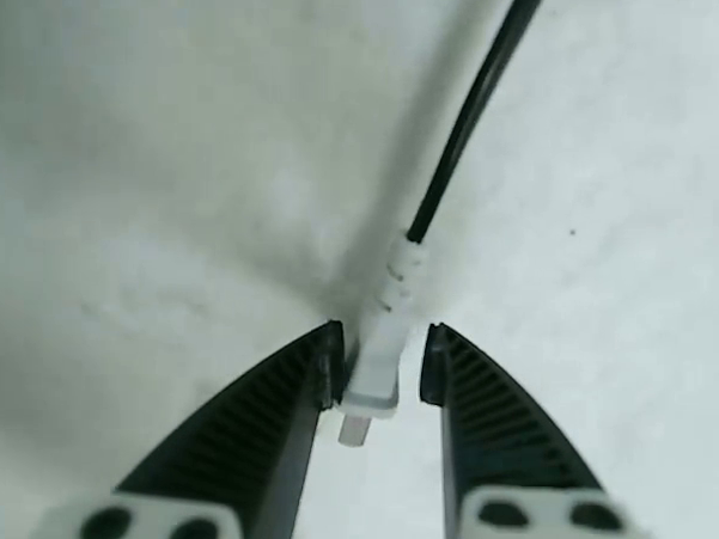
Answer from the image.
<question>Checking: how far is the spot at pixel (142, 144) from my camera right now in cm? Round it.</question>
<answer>11 centimeters.</answer>
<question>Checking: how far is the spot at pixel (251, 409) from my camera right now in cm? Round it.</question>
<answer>10 centimeters.</answer>
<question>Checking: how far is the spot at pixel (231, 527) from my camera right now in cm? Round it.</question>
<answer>7 centimeters.</answer>
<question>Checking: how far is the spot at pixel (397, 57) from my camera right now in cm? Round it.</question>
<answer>10 centimeters.</answer>
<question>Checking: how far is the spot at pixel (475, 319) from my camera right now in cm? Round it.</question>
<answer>13 centimeters.</answer>
